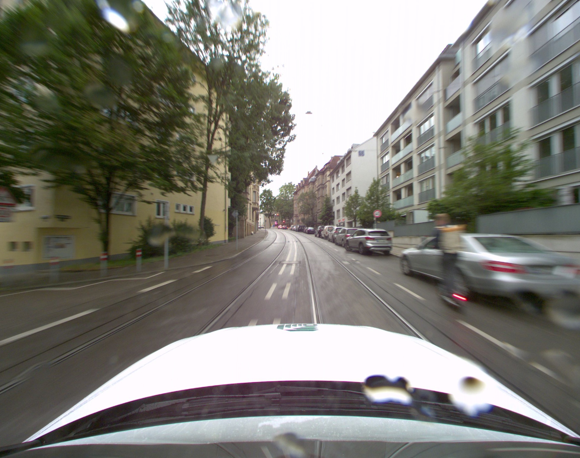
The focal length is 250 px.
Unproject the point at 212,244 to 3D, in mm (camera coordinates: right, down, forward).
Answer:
(-6485, 1289, 21013)

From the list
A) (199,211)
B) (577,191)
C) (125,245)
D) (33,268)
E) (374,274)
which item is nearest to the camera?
(374,274)

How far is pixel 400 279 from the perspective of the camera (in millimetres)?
7347

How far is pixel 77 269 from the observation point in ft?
39.6

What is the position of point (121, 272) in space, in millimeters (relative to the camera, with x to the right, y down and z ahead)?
(-7108, 1823, 10569)

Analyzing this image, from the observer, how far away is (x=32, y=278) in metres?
10.6

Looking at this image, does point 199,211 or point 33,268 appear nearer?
point 33,268

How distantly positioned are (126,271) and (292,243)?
16415mm

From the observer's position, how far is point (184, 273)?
30.5 ft

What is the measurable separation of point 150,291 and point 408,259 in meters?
7.83

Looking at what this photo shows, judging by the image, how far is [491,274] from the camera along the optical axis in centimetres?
477

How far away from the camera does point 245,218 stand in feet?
129

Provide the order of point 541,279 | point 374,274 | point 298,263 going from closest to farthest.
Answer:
point 541,279, point 374,274, point 298,263

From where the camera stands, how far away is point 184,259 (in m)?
13.5

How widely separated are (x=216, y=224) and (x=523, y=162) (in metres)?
20.4

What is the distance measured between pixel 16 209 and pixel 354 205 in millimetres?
31404

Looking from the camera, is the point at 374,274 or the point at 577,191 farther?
the point at 577,191

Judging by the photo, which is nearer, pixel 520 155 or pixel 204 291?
pixel 204 291

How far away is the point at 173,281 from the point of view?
7.68m

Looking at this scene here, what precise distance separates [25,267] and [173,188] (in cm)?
839

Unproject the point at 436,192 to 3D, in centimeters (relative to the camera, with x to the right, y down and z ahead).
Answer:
(1292, -315, 2162)

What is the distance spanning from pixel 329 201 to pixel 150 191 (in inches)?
1829

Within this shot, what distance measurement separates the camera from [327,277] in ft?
25.7
